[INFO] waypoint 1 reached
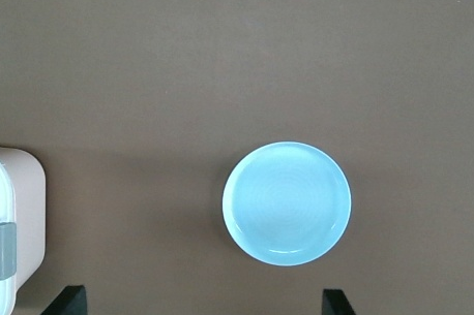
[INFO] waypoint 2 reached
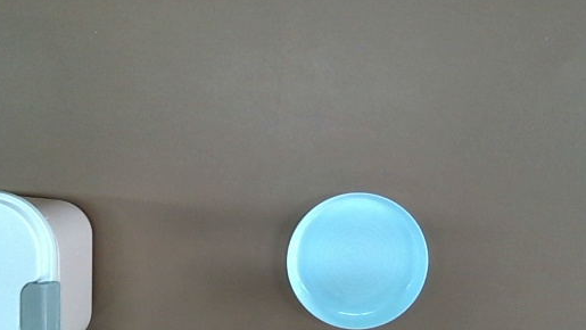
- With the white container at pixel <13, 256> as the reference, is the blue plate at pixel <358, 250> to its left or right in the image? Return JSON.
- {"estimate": "right"}
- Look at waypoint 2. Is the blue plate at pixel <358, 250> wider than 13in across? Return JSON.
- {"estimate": false}
